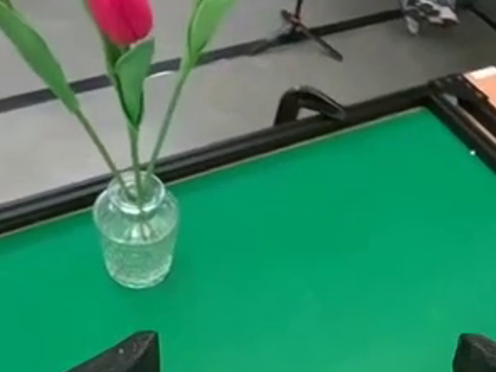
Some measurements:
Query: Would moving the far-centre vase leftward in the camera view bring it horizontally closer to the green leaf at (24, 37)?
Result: yes
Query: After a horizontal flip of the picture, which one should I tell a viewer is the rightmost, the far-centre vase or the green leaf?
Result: the green leaf
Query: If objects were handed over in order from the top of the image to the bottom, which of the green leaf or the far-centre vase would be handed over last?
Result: the far-centre vase
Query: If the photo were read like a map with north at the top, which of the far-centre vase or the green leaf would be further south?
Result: the far-centre vase
